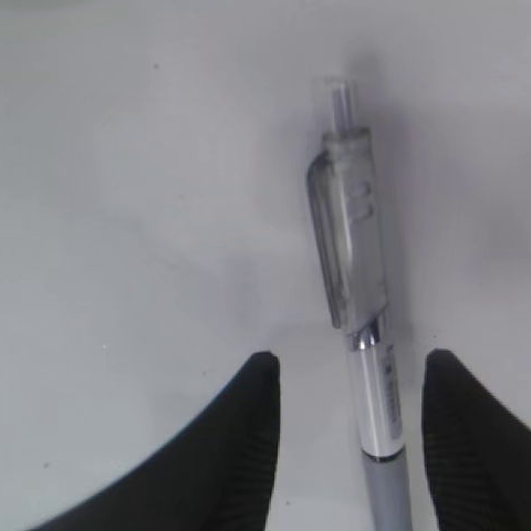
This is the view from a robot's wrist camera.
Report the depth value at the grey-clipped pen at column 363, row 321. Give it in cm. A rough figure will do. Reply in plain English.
Its depth is about 13 cm.
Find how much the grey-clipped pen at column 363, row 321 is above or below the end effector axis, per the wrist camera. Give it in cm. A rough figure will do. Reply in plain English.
Offset is 1 cm up.
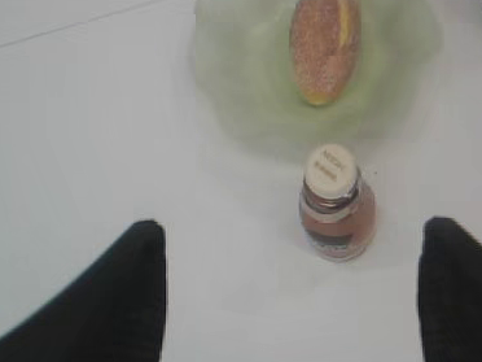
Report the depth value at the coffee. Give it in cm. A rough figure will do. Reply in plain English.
Its depth is about 41 cm.
